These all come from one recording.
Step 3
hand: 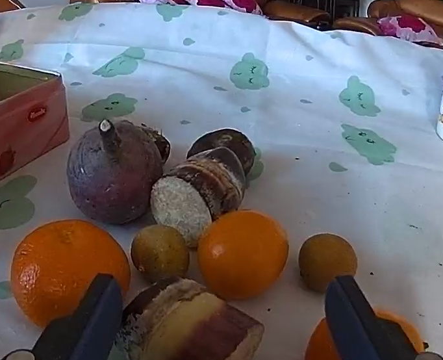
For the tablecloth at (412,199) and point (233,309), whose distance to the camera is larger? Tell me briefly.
Probably the tablecloth at (412,199).
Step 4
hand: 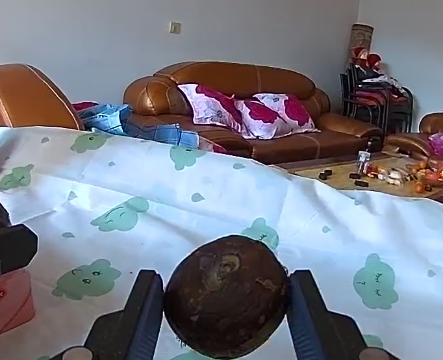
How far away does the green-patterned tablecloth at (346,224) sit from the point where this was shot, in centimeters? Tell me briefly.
38.2 centimetres.
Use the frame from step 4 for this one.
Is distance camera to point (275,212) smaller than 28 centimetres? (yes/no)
No
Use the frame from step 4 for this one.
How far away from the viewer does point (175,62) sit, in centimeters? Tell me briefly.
302.4 centimetres or so.
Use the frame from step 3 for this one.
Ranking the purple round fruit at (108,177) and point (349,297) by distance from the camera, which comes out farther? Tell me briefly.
My answer is the purple round fruit at (108,177).
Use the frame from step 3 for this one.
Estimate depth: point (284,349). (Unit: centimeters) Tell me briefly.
14.4 centimetres from the camera.
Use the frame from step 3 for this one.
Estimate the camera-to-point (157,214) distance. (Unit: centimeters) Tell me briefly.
About 19.3 centimetres from the camera.
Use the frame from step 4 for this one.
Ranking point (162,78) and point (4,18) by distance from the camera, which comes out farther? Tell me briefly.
That's point (162,78).
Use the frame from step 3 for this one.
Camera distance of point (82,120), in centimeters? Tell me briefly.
Maybe 30.6 centimetres.
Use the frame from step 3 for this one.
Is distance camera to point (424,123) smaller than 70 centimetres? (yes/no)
Yes
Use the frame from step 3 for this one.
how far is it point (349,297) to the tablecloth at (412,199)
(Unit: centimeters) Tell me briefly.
My estimate is 17.5 centimetres.
